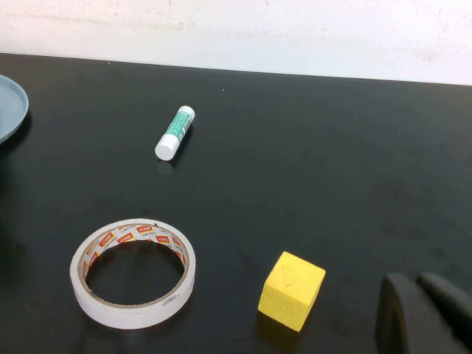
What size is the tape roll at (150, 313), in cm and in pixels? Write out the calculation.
Real span ≈ 9.2 cm
Edges: (74, 288), (195, 258)
Span in pixels = sqrt((195 - 74)^2 + (288 - 258)^2) = 125 px
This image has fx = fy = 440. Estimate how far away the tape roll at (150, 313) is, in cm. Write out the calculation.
Distance from the camera = focal length * real span / span in pixels = 440 * 9.2 / 125 = 32.4 cm
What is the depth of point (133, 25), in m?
0.617
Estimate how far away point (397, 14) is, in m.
0.620
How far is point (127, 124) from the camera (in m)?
0.520
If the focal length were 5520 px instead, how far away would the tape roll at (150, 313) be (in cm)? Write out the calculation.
Distance from the camera = focal length * real span / span in pixels = 5520 * 9.2 / 125 = 406.3 cm
